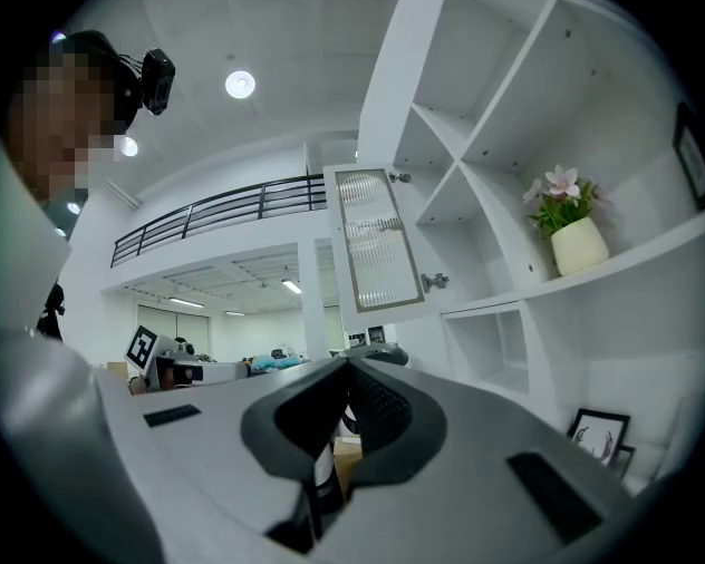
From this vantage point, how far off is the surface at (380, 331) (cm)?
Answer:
The surface at (380, 331) sits about 635.3 cm away.
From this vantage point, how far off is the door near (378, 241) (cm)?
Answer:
The door near (378, 241) sits about 54.0 cm away.
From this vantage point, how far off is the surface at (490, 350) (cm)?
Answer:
The surface at (490, 350) sits about 45.5 cm away.
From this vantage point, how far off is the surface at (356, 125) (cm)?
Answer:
The surface at (356, 125) sits about 251.4 cm away.
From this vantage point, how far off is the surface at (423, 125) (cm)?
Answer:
The surface at (423, 125) sits about 44.8 cm away.
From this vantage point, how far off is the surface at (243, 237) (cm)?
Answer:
The surface at (243, 237) sits about 205.6 cm away.
